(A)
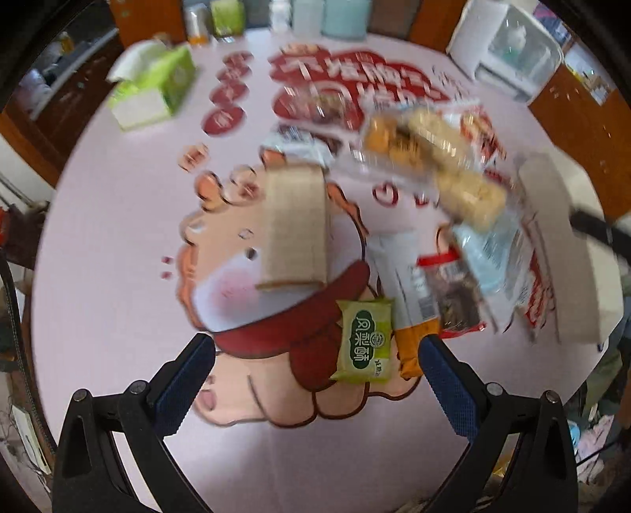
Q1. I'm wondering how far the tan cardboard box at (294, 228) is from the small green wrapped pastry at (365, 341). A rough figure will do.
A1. ~108 mm

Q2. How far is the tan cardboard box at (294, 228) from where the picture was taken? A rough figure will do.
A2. ~201 mm

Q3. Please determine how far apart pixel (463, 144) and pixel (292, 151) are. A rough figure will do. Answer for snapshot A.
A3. ~183 mm

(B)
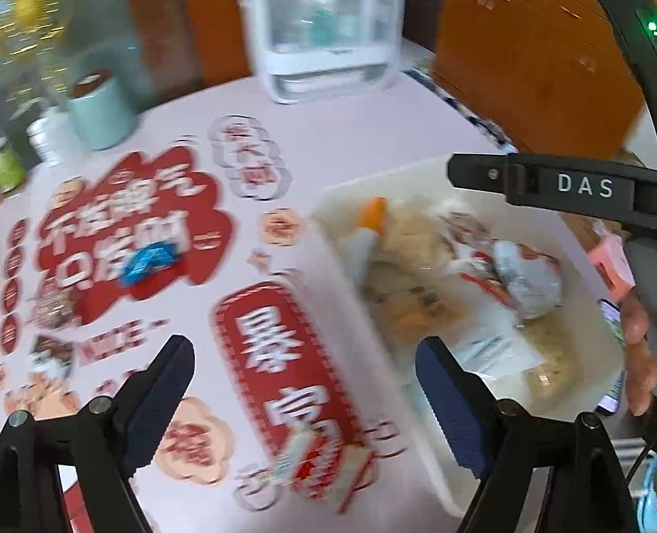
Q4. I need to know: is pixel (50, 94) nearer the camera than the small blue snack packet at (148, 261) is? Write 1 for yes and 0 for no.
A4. 0

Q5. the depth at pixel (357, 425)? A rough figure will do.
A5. ~278 mm

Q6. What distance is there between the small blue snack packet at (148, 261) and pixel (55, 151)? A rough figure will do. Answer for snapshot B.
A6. ~367 mm

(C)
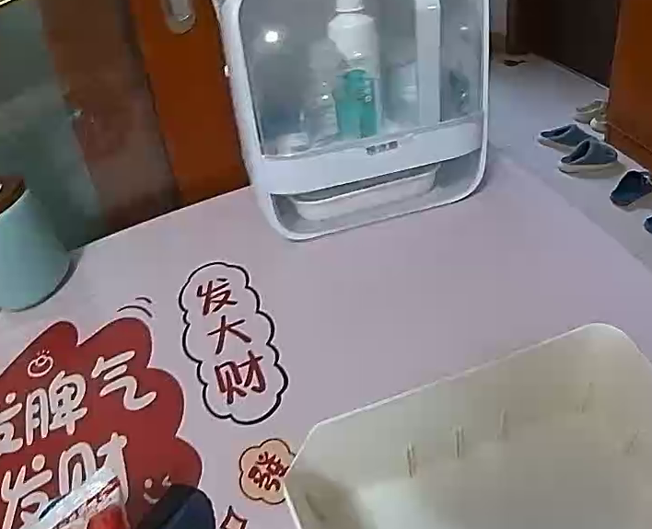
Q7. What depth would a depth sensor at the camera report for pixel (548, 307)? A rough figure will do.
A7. ~490 mm

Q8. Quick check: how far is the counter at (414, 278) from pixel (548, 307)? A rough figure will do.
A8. ~132 mm

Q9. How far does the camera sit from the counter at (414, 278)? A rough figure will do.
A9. ~547 mm

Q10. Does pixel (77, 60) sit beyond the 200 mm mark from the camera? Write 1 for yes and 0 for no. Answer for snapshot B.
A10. 1

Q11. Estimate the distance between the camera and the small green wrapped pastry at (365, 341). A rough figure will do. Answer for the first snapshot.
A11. ~177 mm

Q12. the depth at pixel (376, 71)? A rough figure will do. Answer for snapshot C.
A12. ~544 mm

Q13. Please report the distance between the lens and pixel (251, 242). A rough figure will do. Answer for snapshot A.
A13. ~209 mm

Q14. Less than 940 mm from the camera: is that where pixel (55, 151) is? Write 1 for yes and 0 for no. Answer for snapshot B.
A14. 1

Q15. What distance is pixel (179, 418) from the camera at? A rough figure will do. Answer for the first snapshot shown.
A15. ~68 mm

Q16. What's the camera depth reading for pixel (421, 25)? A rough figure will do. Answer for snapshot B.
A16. ~2203 mm

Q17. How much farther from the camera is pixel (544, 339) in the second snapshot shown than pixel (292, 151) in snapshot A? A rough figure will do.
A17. 61 mm

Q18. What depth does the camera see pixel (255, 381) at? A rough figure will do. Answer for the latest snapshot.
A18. ~477 mm

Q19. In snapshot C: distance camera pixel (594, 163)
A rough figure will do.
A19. ~1992 mm

